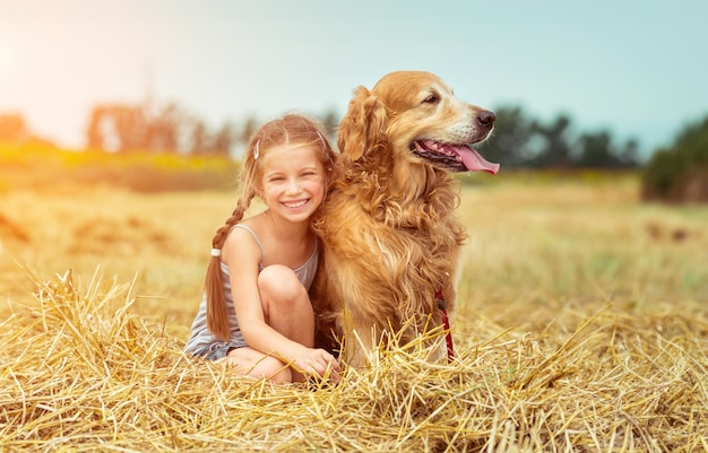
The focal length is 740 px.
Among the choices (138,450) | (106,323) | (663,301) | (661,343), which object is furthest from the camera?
(663,301)

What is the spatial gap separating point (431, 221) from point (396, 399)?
37.4 inches

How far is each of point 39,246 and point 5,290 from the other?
2.28 metres

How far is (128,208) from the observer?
972 centimetres

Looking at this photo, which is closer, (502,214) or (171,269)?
(171,269)

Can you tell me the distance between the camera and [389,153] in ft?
11.0

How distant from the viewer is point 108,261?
7273 millimetres

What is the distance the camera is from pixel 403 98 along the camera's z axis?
3328 millimetres

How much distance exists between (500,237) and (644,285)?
6.51 ft

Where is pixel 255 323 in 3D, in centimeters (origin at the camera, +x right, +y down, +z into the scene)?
(-43, 43, 323)

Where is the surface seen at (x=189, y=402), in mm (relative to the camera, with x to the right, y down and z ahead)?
(-673, 722, 3021)

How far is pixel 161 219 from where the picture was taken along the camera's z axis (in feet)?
31.5

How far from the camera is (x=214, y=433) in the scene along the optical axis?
8.89 ft

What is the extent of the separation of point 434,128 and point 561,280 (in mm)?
3865

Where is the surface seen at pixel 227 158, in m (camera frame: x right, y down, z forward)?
(-2.51, -1.35, 14.70)

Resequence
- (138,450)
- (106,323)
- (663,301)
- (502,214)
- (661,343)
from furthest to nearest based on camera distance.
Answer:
(502,214)
(663,301)
(661,343)
(106,323)
(138,450)

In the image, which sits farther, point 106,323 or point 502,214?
point 502,214

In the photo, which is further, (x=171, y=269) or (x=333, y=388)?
(x=171, y=269)

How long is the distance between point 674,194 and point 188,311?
10.5 meters

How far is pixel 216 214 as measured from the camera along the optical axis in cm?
1104

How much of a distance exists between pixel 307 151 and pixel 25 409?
1556 mm

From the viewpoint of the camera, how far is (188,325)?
4961 mm

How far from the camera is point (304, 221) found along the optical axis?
136 inches
